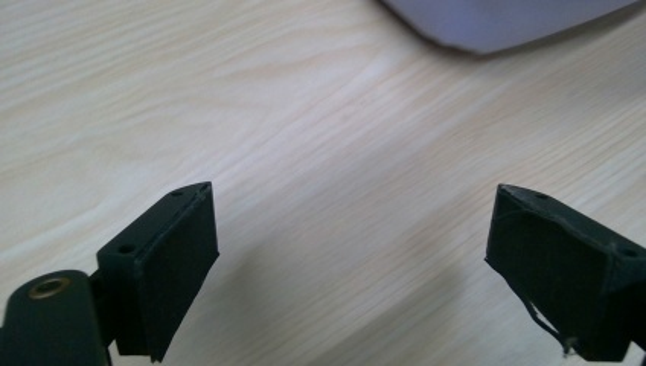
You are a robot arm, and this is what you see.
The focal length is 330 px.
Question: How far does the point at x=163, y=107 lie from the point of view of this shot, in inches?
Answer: ~5.4 in

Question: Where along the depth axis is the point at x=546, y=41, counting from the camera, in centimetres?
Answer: ~15.3 cm

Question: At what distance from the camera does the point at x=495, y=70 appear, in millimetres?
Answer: ~146 mm

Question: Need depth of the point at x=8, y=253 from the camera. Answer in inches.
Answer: ~4.5 in

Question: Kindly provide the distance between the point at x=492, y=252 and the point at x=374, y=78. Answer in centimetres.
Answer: ~8.7 cm

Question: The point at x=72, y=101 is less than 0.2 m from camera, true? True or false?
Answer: True

